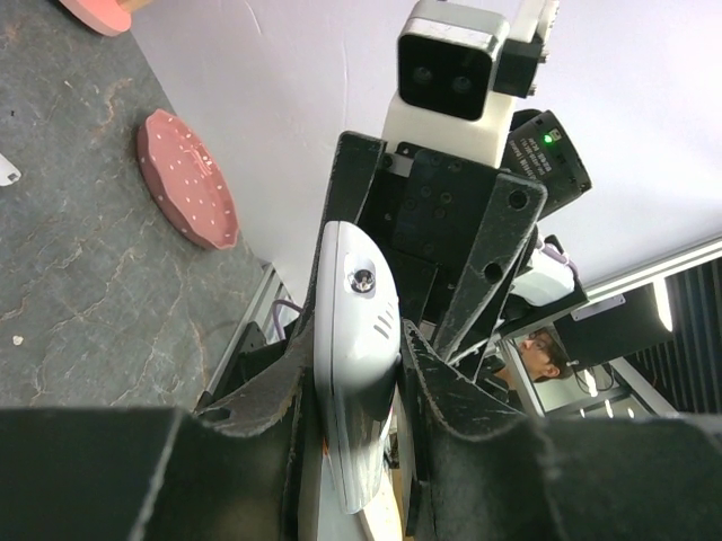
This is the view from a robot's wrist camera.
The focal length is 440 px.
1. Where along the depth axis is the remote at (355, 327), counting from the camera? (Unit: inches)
~3.8 in.
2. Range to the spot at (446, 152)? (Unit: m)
~0.205 m.
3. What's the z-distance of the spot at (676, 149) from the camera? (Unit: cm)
~74.6 cm.
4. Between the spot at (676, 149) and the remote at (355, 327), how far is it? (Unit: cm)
~86.5 cm.
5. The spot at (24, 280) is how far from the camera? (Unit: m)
~0.302 m.
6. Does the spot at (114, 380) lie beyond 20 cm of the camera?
Yes.
